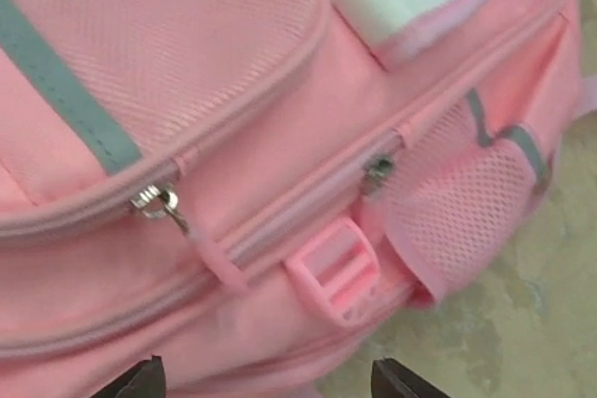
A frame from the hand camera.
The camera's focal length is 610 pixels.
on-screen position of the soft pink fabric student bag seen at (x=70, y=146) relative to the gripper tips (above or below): above
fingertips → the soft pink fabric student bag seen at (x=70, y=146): 7 centimeters
